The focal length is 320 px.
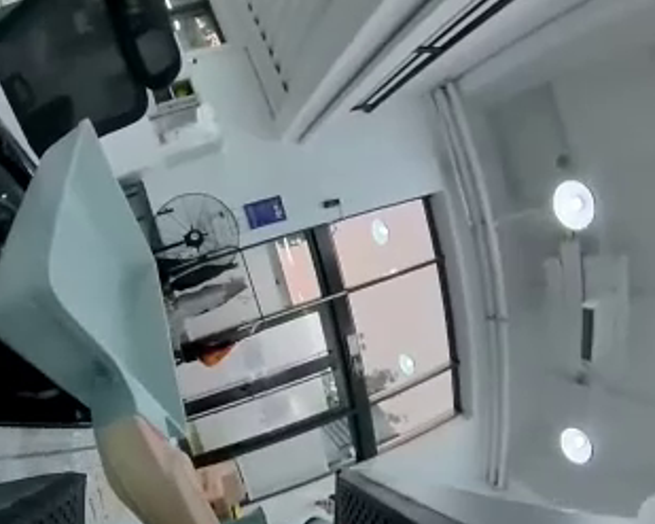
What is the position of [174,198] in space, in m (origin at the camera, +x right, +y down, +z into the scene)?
(-1.595, -0.740, 3.191)

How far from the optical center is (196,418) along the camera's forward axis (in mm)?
3503

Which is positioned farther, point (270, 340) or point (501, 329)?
point (501, 329)

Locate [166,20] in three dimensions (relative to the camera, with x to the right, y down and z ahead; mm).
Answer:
(-394, -718, 746)

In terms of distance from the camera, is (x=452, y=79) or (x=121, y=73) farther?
(x=452, y=79)

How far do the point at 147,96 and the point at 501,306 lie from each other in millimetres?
4956

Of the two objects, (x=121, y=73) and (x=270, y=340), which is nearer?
(x=121, y=73)

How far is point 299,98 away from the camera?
3.017 m

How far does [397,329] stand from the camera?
4.831 meters

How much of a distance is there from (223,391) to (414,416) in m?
3.211

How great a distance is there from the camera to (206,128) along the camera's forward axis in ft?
10.290

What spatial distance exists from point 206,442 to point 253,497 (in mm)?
1257

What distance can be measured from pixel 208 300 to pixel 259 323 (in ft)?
2.642

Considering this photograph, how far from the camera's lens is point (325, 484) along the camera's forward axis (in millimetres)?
4225

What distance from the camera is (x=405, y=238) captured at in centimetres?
488.9

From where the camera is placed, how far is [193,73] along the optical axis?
3374 millimetres

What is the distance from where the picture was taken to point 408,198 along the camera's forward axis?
4562 mm
